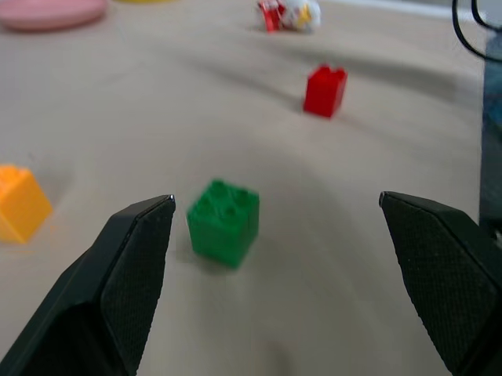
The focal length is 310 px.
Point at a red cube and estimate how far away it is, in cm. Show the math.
Position in the image: (326, 81)
Endpoints: (319, 115), (330, 66)
Size in pixels = √((330 - 319)² + (115 - 66)²) = 50 px
True size ≈ 4.7 cm
Depth = focal length · true size / size in pixels = 310 · 4.7 / 50 = 29.1 cm
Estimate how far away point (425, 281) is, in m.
0.08
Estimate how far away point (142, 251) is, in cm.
7.3
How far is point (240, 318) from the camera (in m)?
0.17
